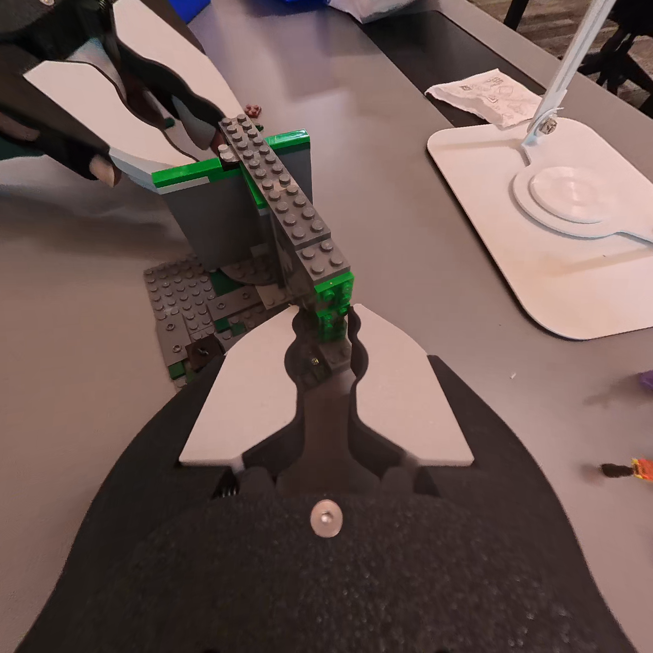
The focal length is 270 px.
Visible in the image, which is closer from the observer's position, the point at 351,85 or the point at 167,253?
the point at 167,253

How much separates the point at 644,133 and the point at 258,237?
394mm

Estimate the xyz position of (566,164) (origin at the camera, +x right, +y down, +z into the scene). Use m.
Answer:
(0.208, -0.141, 0.238)

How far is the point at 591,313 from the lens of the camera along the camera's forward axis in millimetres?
176

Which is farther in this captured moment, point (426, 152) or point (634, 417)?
point (426, 152)

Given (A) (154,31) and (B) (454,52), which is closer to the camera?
(A) (154,31)

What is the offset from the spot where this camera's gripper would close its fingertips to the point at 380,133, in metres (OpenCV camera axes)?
(0.053, -0.182, 0.127)

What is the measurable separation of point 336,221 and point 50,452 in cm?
22.6

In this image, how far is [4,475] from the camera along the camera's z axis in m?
0.14

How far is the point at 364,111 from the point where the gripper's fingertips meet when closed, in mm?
266

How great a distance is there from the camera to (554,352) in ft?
0.55

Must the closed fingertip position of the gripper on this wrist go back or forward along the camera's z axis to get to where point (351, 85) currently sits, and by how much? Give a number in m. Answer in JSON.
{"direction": "forward", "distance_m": 0.169}

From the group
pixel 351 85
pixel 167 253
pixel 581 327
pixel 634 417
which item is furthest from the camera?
pixel 351 85

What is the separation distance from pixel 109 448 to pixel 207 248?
0.12 metres

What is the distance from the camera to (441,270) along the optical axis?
0.20 meters

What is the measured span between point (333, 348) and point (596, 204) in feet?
0.78

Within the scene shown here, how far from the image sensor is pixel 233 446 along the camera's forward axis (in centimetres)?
6.6

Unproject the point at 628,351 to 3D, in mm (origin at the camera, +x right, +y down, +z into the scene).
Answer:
(185, 15, 168)

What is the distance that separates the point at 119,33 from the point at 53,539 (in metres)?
0.24

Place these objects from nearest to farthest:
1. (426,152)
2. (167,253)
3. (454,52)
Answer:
(167,253)
(426,152)
(454,52)

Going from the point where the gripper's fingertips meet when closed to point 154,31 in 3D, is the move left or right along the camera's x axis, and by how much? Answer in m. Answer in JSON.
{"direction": "left", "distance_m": 0.089}

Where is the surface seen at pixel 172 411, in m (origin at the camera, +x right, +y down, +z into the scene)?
(-0.042, 0.023, 0.075)

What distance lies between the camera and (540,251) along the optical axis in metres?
0.20

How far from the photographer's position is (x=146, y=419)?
0.493ft

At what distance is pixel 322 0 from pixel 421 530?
66.7 centimetres

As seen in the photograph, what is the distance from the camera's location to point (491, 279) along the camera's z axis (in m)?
0.19

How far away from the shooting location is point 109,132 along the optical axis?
0.13m
